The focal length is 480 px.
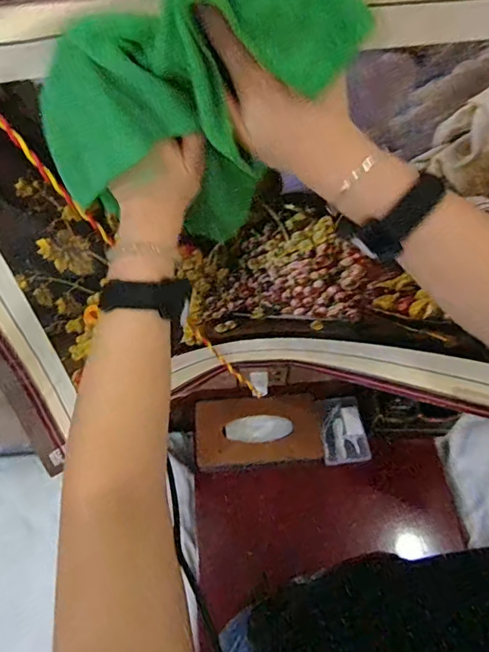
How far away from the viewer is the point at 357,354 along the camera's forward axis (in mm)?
724

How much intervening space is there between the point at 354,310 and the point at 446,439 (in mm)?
531

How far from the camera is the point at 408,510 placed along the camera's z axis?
98.1 centimetres

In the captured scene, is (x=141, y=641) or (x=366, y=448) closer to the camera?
(x=141, y=641)

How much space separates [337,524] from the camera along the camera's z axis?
0.978 meters

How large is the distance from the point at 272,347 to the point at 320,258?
21.0 cm

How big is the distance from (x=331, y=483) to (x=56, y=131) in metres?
0.853

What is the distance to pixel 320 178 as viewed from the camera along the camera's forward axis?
36.5cm

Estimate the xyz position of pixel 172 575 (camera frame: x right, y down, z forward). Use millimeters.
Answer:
(-48, 164, 330)

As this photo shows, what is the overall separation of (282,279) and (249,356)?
18.2 centimetres

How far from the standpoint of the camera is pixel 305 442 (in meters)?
1.014

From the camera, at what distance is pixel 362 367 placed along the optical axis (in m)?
0.730

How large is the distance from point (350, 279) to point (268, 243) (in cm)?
12.2

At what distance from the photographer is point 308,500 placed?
0.990 m

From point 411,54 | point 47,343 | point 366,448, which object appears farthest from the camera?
point 366,448

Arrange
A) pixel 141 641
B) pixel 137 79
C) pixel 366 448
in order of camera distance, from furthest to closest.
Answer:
pixel 366 448
pixel 137 79
pixel 141 641

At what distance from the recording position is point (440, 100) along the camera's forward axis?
1.302 feet

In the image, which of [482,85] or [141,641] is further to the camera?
[482,85]

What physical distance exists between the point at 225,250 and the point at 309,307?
15.8 cm

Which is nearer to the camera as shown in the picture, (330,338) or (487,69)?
(487,69)

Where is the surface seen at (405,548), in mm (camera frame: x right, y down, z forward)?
(296, 410, 951)

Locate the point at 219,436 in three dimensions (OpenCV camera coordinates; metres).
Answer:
(-0.052, 0.223, 1.001)

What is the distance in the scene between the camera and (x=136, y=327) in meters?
0.391
